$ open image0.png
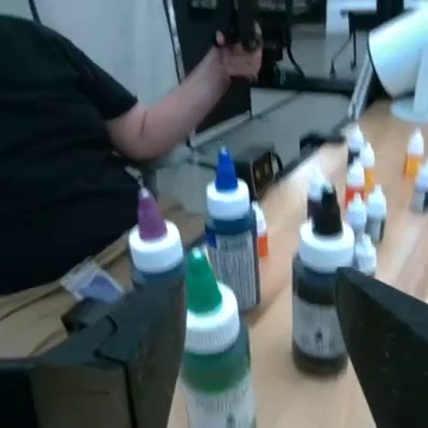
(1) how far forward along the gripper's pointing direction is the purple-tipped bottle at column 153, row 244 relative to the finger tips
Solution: It's 3.5 inches.
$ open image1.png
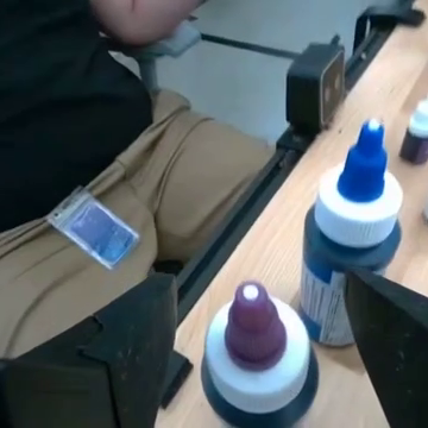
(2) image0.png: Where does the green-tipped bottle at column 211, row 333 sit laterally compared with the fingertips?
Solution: Estimate: 0.6 inches to the left.
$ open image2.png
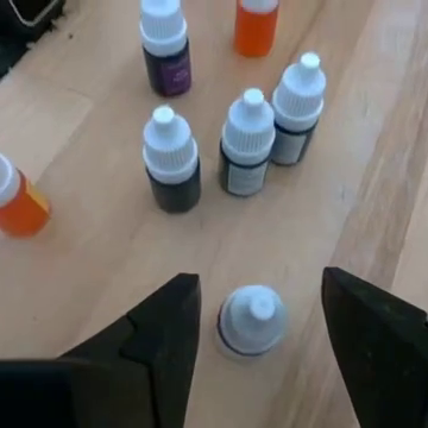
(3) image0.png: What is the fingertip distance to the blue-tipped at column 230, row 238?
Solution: 5.5 inches away.
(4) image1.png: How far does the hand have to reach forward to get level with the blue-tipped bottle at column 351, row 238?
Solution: About 0.8 inches.
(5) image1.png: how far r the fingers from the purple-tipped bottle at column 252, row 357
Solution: It measures 1.0 inches.
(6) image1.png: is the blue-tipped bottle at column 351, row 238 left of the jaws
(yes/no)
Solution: No
